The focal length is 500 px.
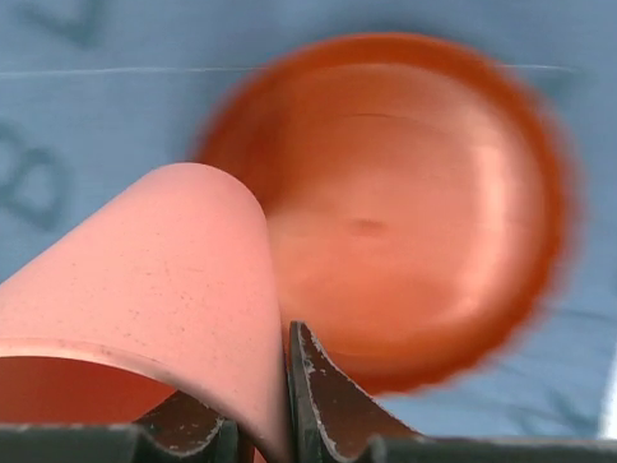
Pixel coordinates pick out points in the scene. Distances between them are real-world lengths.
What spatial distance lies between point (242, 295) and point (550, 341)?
0.199 metres

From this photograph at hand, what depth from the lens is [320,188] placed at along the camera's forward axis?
236 millimetres

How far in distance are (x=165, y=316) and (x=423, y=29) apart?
17.1 centimetres

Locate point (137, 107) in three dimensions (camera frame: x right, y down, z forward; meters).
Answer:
(-0.080, -0.058, 0.233)

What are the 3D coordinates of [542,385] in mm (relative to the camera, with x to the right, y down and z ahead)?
(125, 82, 266)

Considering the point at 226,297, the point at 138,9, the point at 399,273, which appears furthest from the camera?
the point at 399,273

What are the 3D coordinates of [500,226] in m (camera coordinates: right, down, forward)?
(0.089, -0.002, 0.235)

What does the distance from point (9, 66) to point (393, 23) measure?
0.580 ft

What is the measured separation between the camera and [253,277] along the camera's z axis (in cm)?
13.4

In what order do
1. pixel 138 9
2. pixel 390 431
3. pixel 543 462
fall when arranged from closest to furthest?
1. pixel 543 462
2. pixel 390 431
3. pixel 138 9

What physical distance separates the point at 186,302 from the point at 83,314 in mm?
21

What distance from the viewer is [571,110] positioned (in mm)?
216

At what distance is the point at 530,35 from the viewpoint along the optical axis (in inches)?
8.17

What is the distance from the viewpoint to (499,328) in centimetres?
24.8

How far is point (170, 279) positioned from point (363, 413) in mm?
48

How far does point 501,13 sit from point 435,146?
5.7 cm

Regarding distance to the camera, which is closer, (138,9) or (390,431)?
(390,431)

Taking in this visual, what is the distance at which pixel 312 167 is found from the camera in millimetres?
233

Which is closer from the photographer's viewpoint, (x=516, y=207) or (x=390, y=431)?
(x=390, y=431)

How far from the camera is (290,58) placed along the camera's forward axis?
8.56 inches

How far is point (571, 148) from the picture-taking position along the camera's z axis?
0.221 metres

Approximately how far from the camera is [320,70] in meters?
0.217
